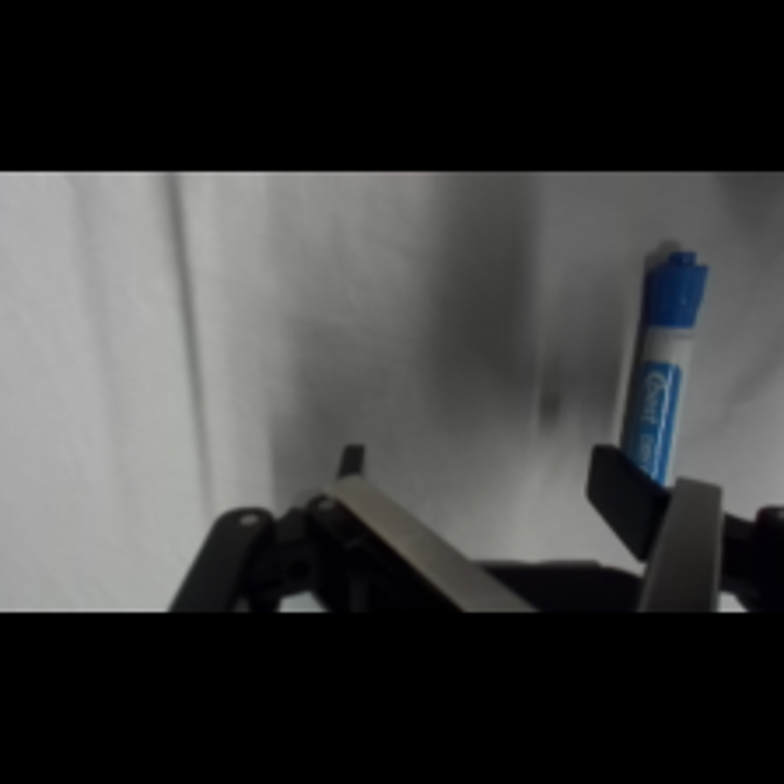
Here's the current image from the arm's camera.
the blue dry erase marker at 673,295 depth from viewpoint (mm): 169
